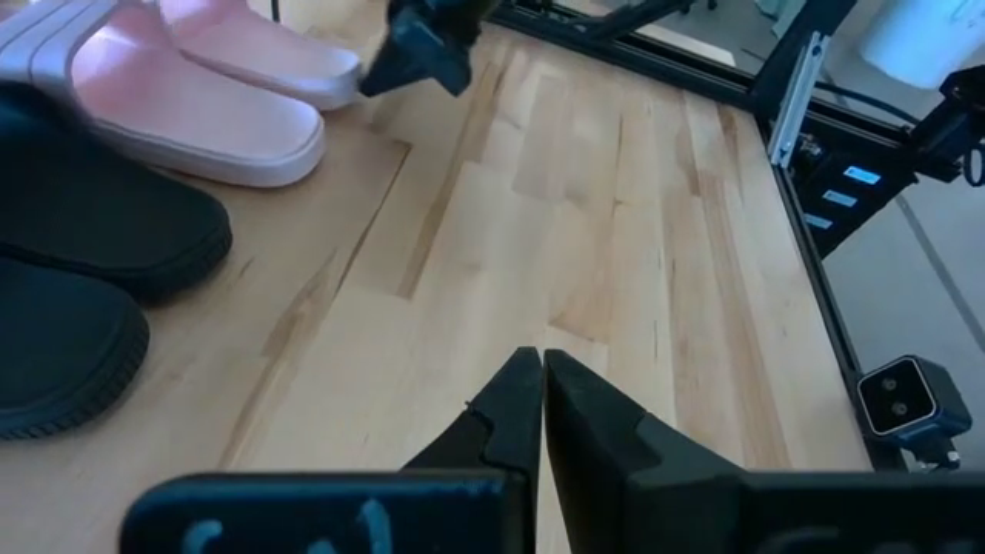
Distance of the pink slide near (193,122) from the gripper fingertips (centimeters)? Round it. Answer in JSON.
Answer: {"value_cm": 34}
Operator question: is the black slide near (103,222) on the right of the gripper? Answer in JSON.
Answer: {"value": false}
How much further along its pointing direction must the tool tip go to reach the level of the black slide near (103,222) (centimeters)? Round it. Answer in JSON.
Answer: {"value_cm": 17}
